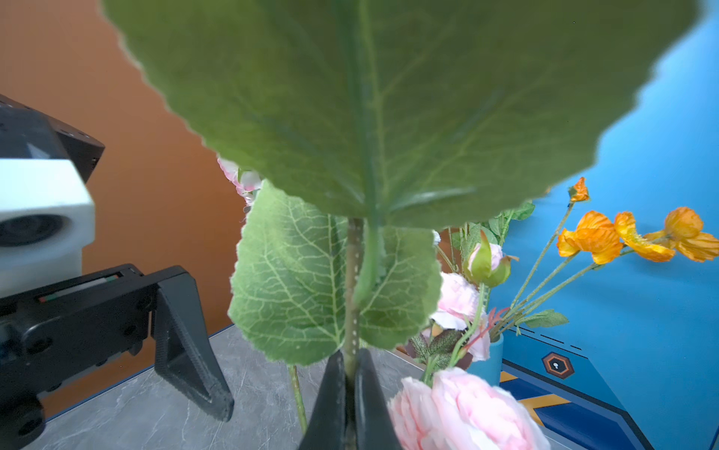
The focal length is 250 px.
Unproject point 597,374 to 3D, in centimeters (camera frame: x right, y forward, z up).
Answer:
(43.3, 44.1, -25.7)

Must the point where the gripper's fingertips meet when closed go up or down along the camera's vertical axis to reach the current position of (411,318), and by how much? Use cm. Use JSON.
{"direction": "up", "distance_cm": 1.7}

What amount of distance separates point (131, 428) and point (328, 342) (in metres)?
0.591

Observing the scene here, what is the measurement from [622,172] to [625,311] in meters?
0.211

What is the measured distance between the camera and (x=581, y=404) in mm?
459

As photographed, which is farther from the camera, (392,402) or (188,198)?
(188,198)

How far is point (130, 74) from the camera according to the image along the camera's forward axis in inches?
19.77

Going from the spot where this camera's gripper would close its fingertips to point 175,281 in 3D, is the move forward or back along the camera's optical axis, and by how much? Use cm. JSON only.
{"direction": "forward", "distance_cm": 6.3}

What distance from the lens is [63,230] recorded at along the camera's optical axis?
0.318 feet

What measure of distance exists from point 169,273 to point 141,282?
0.015 m

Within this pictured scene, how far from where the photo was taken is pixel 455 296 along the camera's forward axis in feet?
0.620

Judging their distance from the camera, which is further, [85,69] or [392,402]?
[85,69]

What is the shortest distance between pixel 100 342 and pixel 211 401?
0.070 meters

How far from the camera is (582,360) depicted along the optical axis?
452 millimetres

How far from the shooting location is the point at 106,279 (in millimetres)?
142

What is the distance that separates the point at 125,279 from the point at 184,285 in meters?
0.029

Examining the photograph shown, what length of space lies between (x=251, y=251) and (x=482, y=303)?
169 millimetres

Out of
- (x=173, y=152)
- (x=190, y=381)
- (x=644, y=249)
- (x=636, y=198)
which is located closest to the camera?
(x=190, y=381)

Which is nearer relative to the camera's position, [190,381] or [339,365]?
[339,365]

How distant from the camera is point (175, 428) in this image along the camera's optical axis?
1.432 feet

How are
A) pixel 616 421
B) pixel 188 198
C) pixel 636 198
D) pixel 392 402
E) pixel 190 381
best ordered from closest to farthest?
pixel 392 402 → pixel 190 381 → pixel 636 198 → pixel 616 421 → pixel 188 198

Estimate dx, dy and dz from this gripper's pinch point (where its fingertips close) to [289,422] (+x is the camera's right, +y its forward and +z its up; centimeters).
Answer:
(-11.0, 36.3, -29.7)

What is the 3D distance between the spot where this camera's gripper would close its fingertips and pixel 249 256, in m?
0.052

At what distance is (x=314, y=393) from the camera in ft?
1.688

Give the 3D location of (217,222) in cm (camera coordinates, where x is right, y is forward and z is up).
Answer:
(-36.5, 69.0, -1.2)

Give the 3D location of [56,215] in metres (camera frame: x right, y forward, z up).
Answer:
(-0.108, 0.093, 0.001)

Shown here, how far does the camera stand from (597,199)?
0.413 meters
